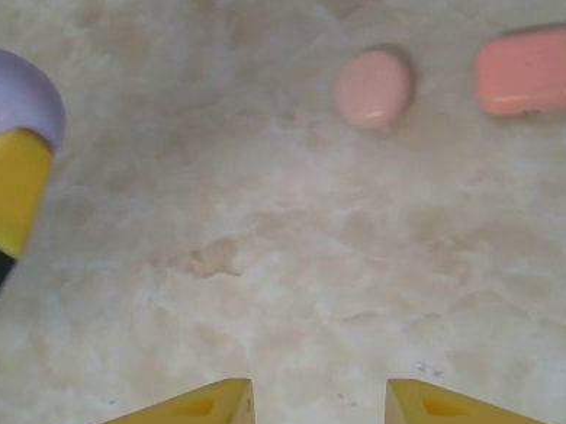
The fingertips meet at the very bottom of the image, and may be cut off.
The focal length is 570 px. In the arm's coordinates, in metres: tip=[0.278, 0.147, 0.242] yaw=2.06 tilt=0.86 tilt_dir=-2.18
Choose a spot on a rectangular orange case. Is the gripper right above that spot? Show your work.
Rectangular orange case: pixel (534, 68)
Going straight down, the gripper lands at: (524, 374)
Error right in the image ≈ 0.024 m
Error up in the image ≈ 0.156 m
Image right, in the arm's axes = (cos(yaw), sin(yaw)) = (cos(2.06), sin(2.06)) = (-0.470, 0.883)
Image up, in the arm's axes = (-sin(yaw), cos(yaw)) = (-0.883, -0.470)
Move = error right · image right + error up · image up = 0.024 · (-0.470, 0.883) + 0.156 · (-0.883, -0.470) = (-0.149, -0.052) m
Goal = tip + move = (0.278, 0.147) + (-0.149, -0.052) = (0.129, 0.095) m
Length of the move = √((-0.149)² + (-0.052)²) = 0.158 m
Lined up (within 0.02 m)? 0.158 ≥ 0.02, so no
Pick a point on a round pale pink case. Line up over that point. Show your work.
Round pale pink case: pixel (372, 87)
Going straight down, the gripper lands at: (524, 374)
Error right in the image ≈ -0.069 m
Error up in the image ≈ 0.165 m
Image right, in the arm's axes = (cos(yaw), sin(yaw)) = (cos(2.06), sin(2.06)) = (-0.470, 0.883)
Image up, in the arm's axes = (-sin(yaw), cos(yaw)) = (-0.883, -0.470)
Move = error right · image right + error up · image up = -0.069 · (-0.470, 0.883) + 0.165 · (-0.883, -0.470) = (-0.113, -0.138) m
Goal = tip + move = (0.278, 0.147) + (-0.113, -0.138) = (0.165, 0.009) m
Length of the move = √((-0.113)² + (-0.138)²) = 0.178 m
Lined up before moving (within 0.02 m)? 0.178 ≥ 0.02, so no
